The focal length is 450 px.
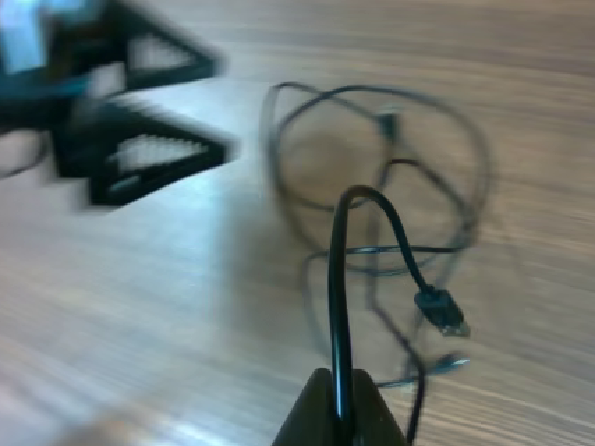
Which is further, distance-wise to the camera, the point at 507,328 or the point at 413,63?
the point at 413,63

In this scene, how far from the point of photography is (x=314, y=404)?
74 millimetres

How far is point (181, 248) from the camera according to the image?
450 millimetres

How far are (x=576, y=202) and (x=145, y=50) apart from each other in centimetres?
34.0

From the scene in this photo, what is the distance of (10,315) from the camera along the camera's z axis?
50.6 centimetres

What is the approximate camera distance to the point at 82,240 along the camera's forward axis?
49.1 centimetres

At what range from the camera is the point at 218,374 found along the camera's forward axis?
0.417 metres

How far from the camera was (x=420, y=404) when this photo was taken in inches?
13.98

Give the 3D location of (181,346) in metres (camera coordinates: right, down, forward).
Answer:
(-0.106, 0.115, 0.434)

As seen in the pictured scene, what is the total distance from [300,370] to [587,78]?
34.5 cm

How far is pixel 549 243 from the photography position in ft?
1.119

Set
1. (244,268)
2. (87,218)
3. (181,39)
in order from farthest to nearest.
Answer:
(87,218) → (244,268) → (181,39)

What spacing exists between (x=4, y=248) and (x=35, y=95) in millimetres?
348

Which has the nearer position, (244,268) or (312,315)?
(312,315)

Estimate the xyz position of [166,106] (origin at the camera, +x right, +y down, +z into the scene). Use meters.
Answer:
(-0.134, -0.120, 0.483)

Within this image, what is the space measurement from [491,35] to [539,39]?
0.041m

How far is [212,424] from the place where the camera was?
0.411 meters

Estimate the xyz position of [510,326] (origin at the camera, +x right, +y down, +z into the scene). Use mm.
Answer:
(169, 82, 341)

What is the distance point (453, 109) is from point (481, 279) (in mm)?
149

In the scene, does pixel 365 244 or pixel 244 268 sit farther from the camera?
pixel 244 268

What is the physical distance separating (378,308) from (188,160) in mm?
204

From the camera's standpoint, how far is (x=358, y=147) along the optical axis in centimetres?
40.6

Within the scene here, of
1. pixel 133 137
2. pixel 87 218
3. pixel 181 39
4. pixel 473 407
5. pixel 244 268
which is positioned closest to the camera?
pixel 133 137
